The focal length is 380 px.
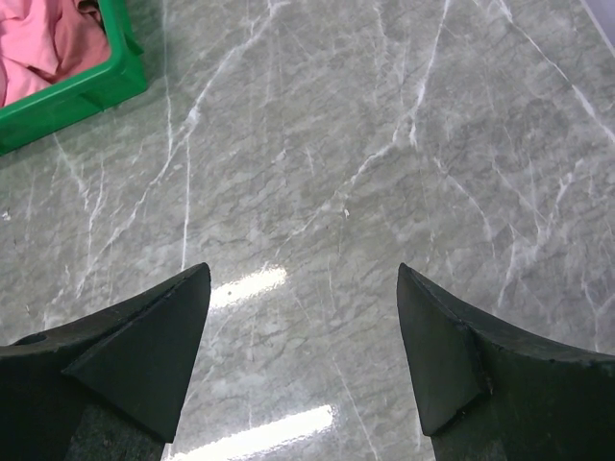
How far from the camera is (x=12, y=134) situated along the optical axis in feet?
1.25

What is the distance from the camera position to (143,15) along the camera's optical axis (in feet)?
1.35

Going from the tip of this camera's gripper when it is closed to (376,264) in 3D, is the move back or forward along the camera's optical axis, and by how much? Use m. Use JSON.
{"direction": "forward", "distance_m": 0.178}

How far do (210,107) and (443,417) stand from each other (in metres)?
0.36

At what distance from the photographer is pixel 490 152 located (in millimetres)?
324

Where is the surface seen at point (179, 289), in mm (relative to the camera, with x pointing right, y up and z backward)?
(-42, -19, -116)

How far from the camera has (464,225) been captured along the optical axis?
1.046ft

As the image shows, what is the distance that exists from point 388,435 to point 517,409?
28.1 cm

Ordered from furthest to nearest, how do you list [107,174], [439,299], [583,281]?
1. [107,174]
2. [583,281]
3. [439,299]

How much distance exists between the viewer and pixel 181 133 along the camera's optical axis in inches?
14.95

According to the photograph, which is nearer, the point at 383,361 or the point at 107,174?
the point at 383,361

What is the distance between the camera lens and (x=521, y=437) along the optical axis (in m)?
0.06

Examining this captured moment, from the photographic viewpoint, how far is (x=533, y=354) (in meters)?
0.06

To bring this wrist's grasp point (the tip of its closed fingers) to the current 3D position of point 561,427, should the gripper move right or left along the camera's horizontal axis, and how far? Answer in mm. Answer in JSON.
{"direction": "right", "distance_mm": 41}

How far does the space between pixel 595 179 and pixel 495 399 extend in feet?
1.04

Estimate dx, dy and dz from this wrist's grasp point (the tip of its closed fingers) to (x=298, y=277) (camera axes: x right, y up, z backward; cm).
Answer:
(-1.0, -2.5, -18.8)

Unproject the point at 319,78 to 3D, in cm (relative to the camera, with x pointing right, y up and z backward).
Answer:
(0.4, 14.5, -36.2)

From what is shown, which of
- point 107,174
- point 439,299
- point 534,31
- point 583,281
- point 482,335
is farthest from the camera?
point 107,174

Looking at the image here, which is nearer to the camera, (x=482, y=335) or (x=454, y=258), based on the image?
(x=482, y=335)

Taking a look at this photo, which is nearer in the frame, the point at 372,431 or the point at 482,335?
the point at 482,335

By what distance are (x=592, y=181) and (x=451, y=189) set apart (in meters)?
0.11

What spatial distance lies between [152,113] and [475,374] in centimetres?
40.2

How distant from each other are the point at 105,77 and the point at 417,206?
30.2 centimetres

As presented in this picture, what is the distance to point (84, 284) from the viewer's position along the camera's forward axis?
374 mm

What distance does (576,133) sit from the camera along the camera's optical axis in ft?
1.03

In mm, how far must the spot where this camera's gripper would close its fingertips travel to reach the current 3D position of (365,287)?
186

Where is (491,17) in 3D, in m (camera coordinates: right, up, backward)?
(0.161, 0.193, -0.342)
